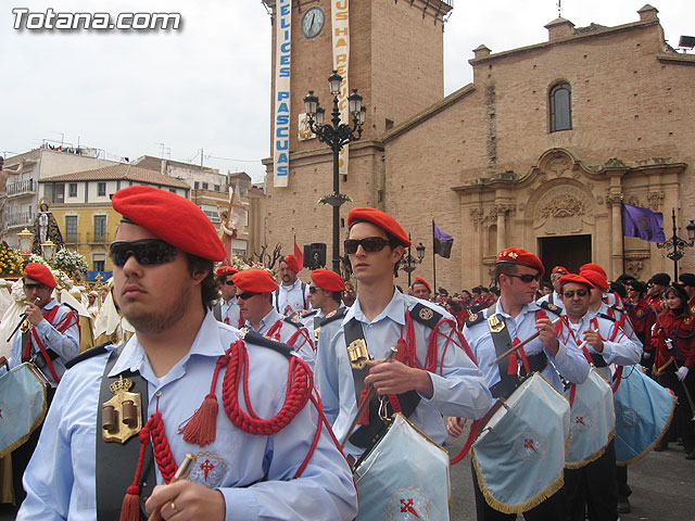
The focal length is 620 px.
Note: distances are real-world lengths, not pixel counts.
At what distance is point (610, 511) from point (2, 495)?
5.79 metres

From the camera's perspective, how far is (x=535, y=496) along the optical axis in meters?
4.00

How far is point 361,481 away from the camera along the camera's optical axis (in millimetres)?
2816

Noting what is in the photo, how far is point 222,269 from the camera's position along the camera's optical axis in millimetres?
8719

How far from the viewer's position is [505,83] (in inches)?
1089

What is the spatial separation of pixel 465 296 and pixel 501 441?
18.2 m

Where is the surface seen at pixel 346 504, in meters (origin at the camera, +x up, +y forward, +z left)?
(-0.75, 1.90, 0.00)

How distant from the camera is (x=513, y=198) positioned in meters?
26.8

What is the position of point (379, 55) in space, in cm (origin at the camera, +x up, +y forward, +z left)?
(1046, 3159, -164)

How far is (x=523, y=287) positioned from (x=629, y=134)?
22.7 m

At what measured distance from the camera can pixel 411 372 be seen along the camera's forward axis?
110 inches

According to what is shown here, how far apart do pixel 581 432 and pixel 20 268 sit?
7183mm

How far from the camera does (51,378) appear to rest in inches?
242

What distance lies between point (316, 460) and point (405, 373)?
0.94m

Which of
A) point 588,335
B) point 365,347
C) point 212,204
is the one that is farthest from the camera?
point 212,204

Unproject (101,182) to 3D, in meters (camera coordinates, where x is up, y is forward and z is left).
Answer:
(7.15, 56.91, 22.64)

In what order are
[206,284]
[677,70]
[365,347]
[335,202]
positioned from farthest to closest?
[677,70]
[335,202]
[365,347]
[206,284]

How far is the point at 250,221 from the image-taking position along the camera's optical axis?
3588 cm

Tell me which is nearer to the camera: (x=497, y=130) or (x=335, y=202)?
(x=335, y=202)

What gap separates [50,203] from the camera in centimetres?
5678

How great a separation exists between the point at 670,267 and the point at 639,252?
1283 millimetres

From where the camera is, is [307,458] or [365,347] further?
[365,347]

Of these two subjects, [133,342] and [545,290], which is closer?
[133,342]
